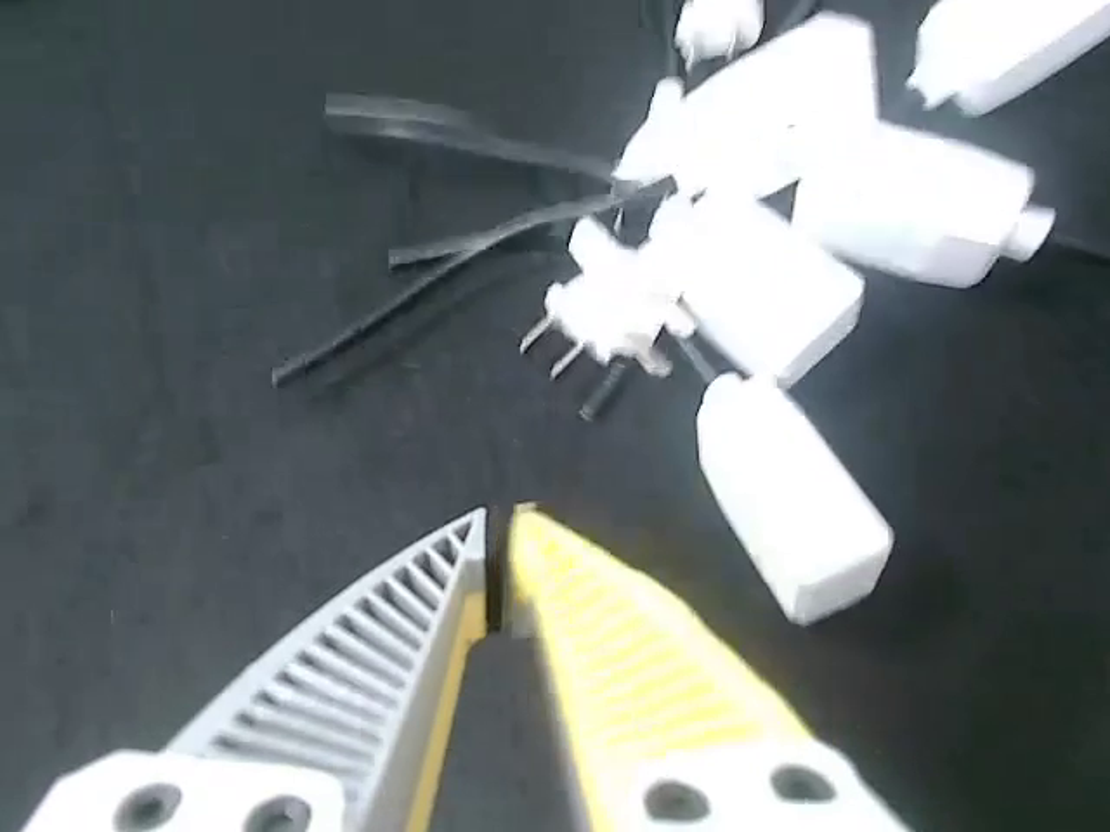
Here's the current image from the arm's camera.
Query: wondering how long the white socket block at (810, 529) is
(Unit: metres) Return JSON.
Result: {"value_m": 0.056}
